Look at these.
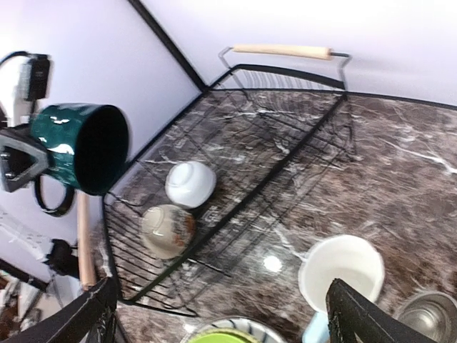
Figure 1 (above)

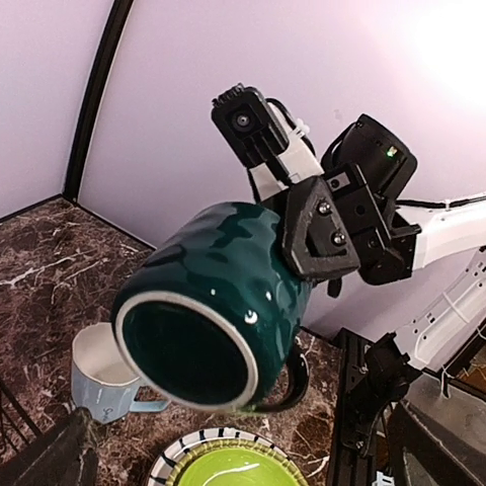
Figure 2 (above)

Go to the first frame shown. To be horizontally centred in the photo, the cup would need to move left.
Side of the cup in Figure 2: left.
